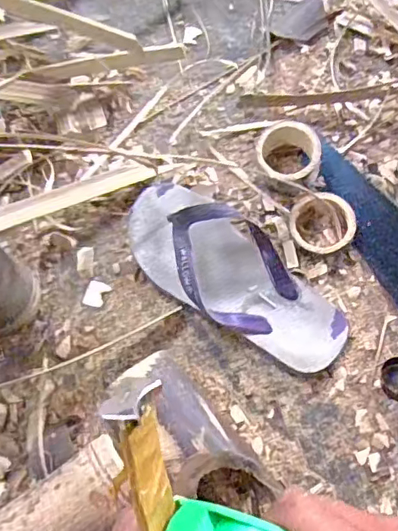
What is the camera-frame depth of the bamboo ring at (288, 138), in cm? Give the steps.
Opposite edges: (255, 150), (322, 150)
Actual span parallel to the image plane ≈ 7.2 cm
Span in the image = 322 − 255 = 67 px
Focal length ≈ 540 px
Distance = focal length × actual span / span in the image = 540 × 7.2 / 67 = 58.0 cm
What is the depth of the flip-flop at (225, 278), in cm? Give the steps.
Opposite edges: (131, 208), (347, 340)
Actual span parallel to the image plane ≈ 24.9 cm
Span in the image = √((347 − 131)² + (340 − 208)²) = 253 px
Distance = focal length × actual span / span in the image = 540 × 24.9 / 253 = 53.1 cm
